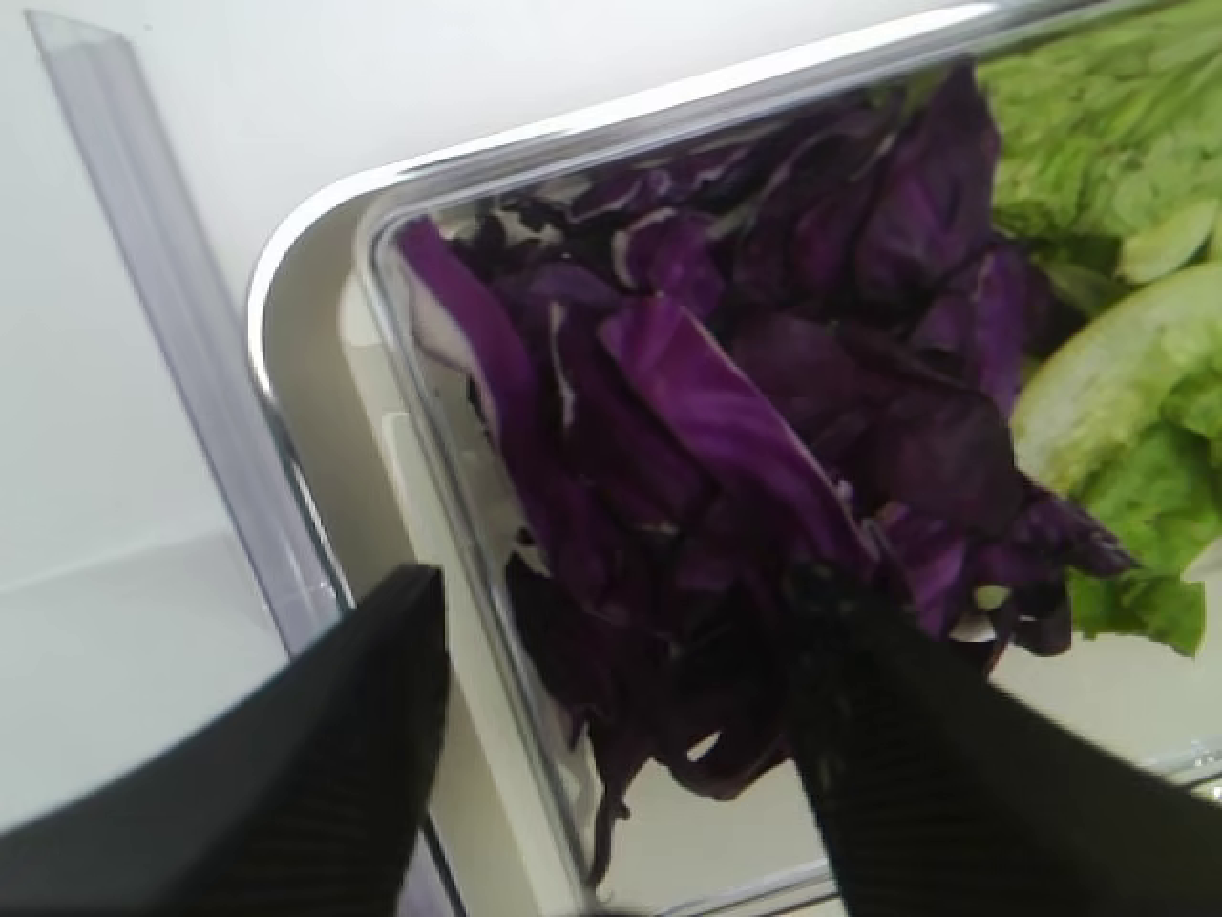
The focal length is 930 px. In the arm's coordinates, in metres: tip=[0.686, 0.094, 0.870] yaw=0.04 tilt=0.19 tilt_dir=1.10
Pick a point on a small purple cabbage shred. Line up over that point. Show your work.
Small purple cabbage shred: pixel (739, 358)
Where the gripper would land: (596, 530)
Offset right in the picture: about 0.027 m
Offset up in the picture: about 0.028 m
Picture right, in the arm's axes = (cos(yaw), sin(yaw)) = (cos(0.04), sin(0.04)) = (0.999, 0.040)
Picture up, in the arm's axes = (-sin(yaw), cos(yaw)) = (-0.040, 0.999)
Move = offset right * picture right + offset up * picture up = 0.027 * (0.999, 0.040) + 0.028 * (-0.040, 0.999) = (0.026, 0.029) m
New position = tip + move = (0.686, 0.094) + (0.026, 0.029) = (0.712, 0.123) m
Distance to move = sqrt(0.026^2 + 0.029^2) = 0.039 m
Lined up before moving (within 0.02 m)? 0.039 >= 0.02, so no
